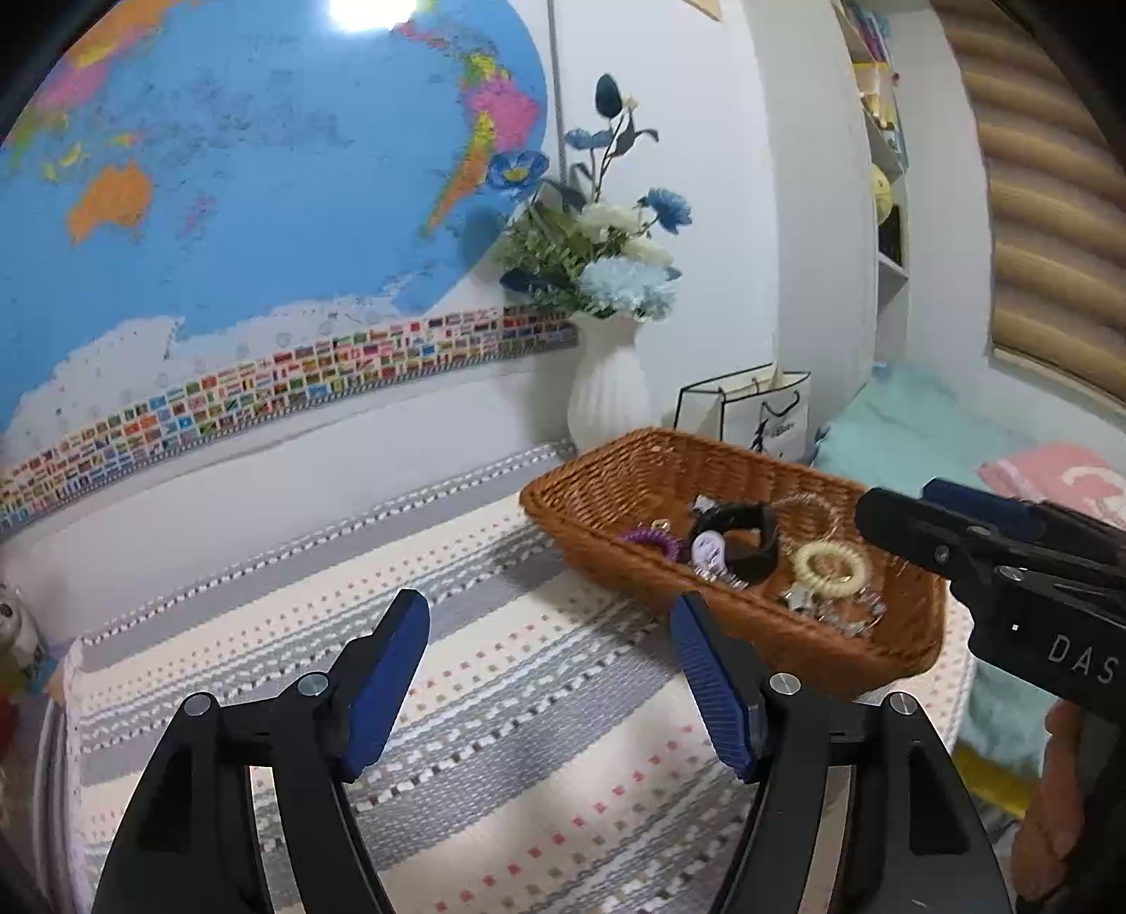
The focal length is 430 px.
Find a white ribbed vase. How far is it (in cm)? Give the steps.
Position in the image: (611, 404)
Edges: (574, 382), (643, 371)
Size in pixels = √((643 - 574)² + (382 - 371)²) = 70 px
Actual size ≈ 7.3 cm
Depth = focal length · actual size / size in pixels = 430 · 7.3 / 70 = 44.8 cm
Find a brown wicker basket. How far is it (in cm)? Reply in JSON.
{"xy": [642, 477], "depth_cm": 40.3}
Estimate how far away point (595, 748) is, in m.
0.20
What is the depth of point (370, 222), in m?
0.32
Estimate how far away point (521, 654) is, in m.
0.26
